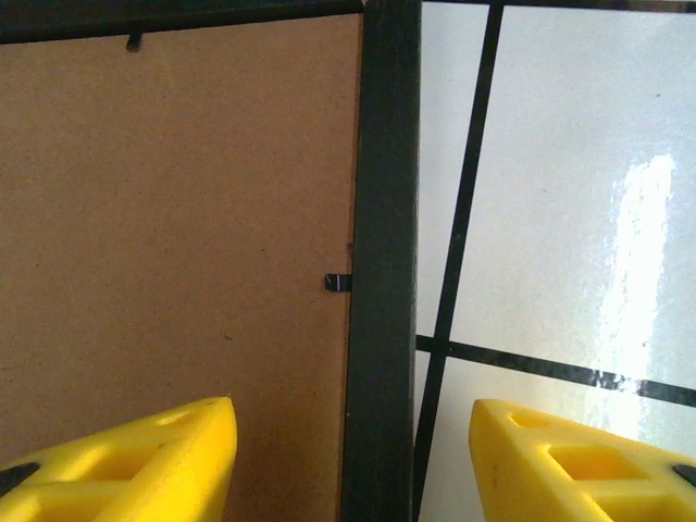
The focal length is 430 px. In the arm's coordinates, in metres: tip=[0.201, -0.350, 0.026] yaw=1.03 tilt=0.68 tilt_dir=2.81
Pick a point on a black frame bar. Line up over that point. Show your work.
Black frame bar: pixel (377, 432)
Spot straight below the gripper: (359, 412)
Gap right in the image ≈ 0.005 m
Gap up in the image ≈ -0.004 m
Image right, in the arm's axes = (cos(yaw), sin(yaw)) = (cos(1.03), sin(1.03)) = (0.515, 0.857)
Image up, in the arm's axes = (-sin(yaw), cos(yaw)) = (-0.857, 0.515)
Move = gap right · image right + gap up · image up = 0.005 · (0.515, 0.857) + (-0.004) · (-0.857, 0.515) = (0.006, 0.002) m
New position = tip + move = (0.201, -0.350) + (0.006, 0.002) = (0.207, -0.348) m
Distance to move = √(0.006² + 0.002²) = 0.006 m
Lined up to begin with (within 0.02 m)? 0.006 < 0.02, so yes
